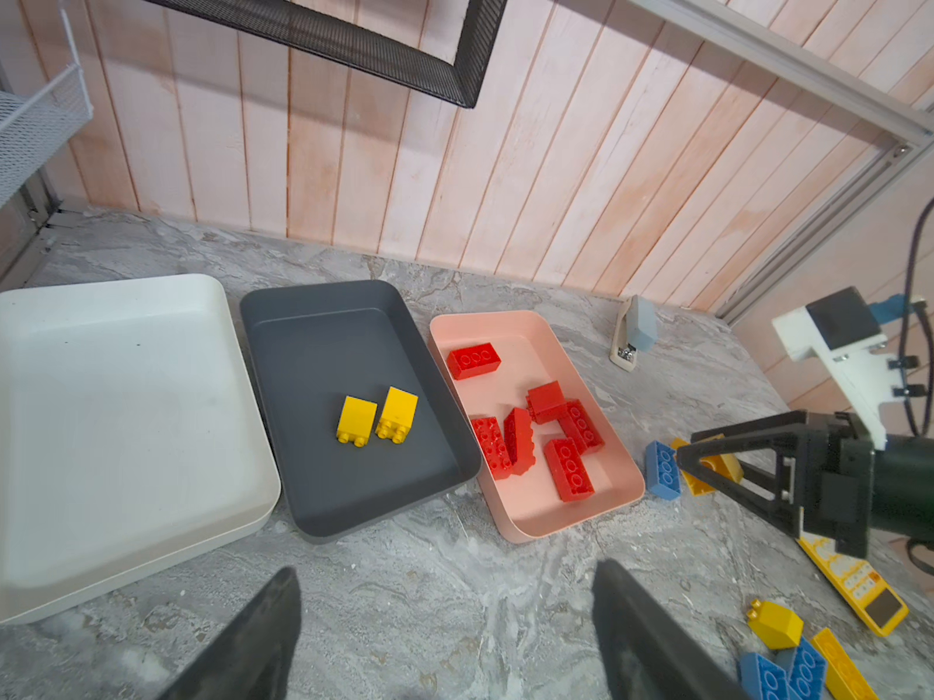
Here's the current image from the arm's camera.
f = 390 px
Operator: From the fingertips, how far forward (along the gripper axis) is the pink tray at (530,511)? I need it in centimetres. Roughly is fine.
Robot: 25 cm.
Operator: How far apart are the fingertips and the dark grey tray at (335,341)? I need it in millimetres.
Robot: 413 mm.
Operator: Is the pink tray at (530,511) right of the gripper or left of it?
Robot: Right.
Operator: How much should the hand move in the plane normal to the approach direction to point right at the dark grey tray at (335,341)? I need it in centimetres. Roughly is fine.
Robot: Left by 13 cm; down by 11 cm.
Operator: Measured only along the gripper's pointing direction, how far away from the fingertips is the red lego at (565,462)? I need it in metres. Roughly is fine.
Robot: 0.29 m.
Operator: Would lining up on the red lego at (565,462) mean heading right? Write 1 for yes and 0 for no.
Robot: 1
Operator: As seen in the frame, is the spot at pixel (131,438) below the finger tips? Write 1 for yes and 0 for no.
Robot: 0.
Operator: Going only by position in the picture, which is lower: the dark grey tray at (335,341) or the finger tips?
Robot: The finger tips.
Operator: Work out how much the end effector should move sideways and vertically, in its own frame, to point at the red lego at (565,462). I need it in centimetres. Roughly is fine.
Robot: Right by 14 cm; down by 21 cm.
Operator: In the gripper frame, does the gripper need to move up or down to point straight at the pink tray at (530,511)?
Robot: Down.
